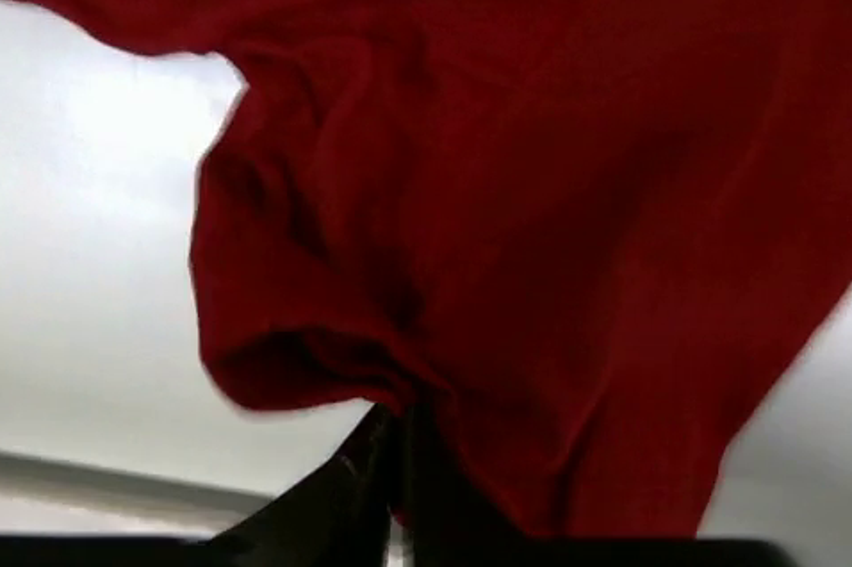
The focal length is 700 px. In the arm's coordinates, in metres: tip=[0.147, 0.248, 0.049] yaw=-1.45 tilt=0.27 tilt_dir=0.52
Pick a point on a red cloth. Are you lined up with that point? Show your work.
Red cloth: pixel (551, 172)
Where the gripper would land: (409, 371)
Error right in the picture ≈ 0.028 m
Error up in the picture ≈ 0.044 m
Picture right, in the arm's axes = (cos(yaw), sin(yaw)) = (cos(-1.45), sin(-1.45)) = (0.121, -0.993)
Picture up, in the arm's axes = (-sin(yaw), cos(yaw)) = (0.993, 0.121)
Move = error right * picture right + error up * picture up = 0.028 * (0.121, -0.993) + 0.044 * (0.993, 0.121) = (0.047, -0.022) m
Target = tip + move = (0.147, 0.248) + (0.047, -0.022) = (0.194, 0.226) m
Length of the move = sqrt(0.047^2 + (-0.022)^2) = 0.052 m
Lined up (within 0.02 m)? 0.052 >= 0.02, so no
